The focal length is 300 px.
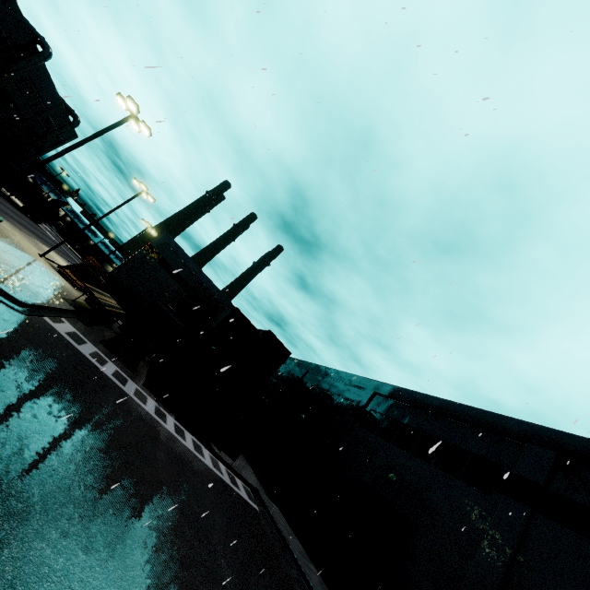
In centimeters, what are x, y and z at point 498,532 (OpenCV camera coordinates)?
(757, 884, 1098)

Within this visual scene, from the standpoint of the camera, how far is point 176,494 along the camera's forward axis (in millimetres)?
9227

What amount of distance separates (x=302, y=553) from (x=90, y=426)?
12815 millimetres

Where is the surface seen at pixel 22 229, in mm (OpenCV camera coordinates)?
(-28627, -6927, 31000)

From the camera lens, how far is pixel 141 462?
29.8 feet

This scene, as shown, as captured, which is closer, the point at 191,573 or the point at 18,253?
the point at 191,573

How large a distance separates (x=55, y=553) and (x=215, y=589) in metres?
4.25

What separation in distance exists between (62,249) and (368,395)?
2292 inches

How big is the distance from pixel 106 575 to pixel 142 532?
1.76m

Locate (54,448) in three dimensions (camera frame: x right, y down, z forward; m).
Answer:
(-5.09, 3.25, 6.25)

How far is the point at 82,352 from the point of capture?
1322 cm

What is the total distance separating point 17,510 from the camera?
14.4 ft

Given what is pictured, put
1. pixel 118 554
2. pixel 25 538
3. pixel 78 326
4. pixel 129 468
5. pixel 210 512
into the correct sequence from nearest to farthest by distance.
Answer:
pixel 25 538, pixel 118 554, pixel 129 468, pixel 210 512, pixel 78 326

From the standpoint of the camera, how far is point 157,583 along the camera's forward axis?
5.50 meters

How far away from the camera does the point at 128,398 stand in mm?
13219

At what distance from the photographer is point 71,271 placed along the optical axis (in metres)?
26.4

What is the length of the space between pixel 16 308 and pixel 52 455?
763 centimetres

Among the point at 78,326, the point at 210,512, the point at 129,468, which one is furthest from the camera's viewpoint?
the point at 78,326

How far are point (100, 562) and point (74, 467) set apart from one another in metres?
2.18

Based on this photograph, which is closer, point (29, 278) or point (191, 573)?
point (191, 573)

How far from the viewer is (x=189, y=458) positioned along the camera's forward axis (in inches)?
525

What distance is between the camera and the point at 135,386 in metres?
16.0
